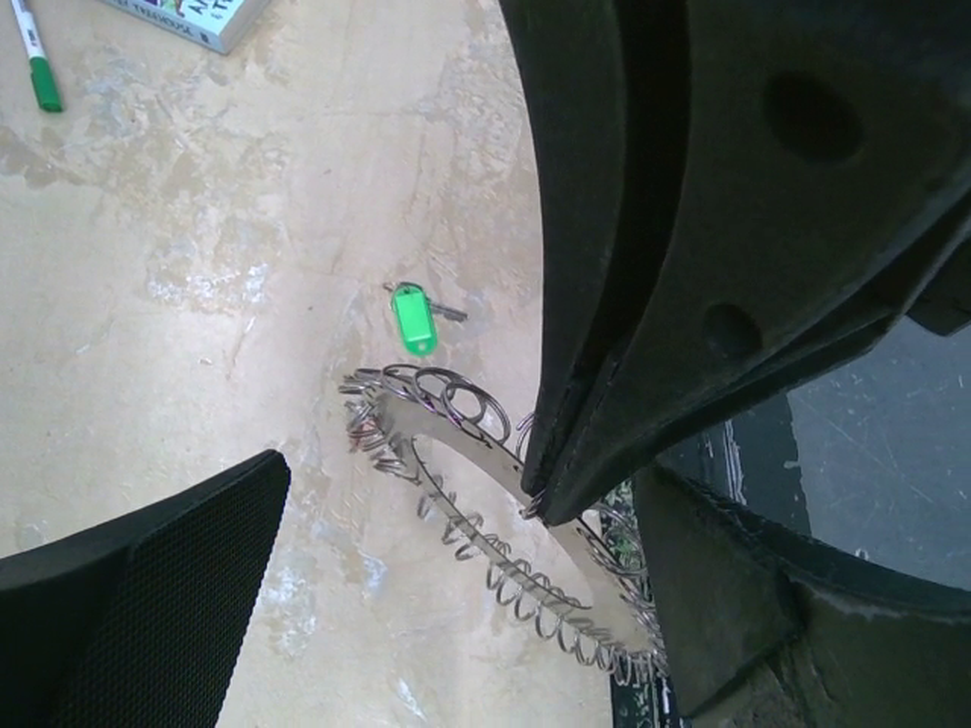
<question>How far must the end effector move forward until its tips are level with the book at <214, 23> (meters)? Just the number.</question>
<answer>0.394</answer>
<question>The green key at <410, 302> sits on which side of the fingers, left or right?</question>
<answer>left</answer>
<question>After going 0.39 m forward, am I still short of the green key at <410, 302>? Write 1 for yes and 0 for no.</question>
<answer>0</answer>
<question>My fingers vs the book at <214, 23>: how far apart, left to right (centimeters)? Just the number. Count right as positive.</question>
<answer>-19.3</answer>
